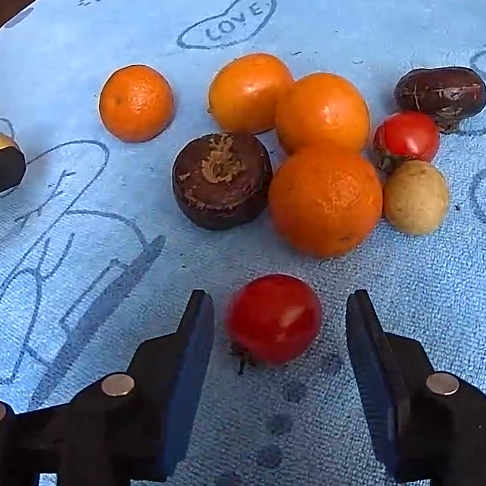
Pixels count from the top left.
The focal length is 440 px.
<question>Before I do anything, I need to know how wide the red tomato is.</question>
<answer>3.0 cm.</answer>
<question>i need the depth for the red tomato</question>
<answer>12.1 cm.</answer>
